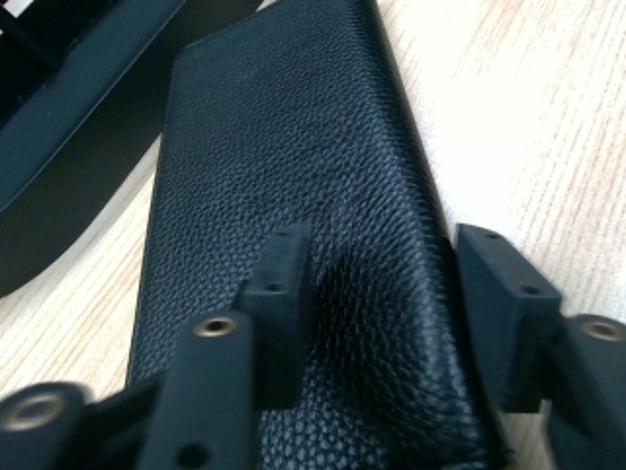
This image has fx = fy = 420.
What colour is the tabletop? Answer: Light wood, pale beige
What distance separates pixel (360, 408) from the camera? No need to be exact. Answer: 3 inches
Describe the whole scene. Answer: A black, leather-textured item lies on a pale wood-grain surface, with the dark gripper fingers on either side of it near the bottom of the view. Part of another dark object with a curved edge is visible at the upper left, and bright light reflects off the surface on the right.
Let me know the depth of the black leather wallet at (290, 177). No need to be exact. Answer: 5 inches
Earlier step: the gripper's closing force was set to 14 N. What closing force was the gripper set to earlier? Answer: The gripper's closing force was set to 14 N.
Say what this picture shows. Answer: A dark, flat item with a pebbled leather-like surface lies between the gripper's fingers on a light wood-grain surface.
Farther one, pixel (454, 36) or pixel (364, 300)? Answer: pixel (454, 36)
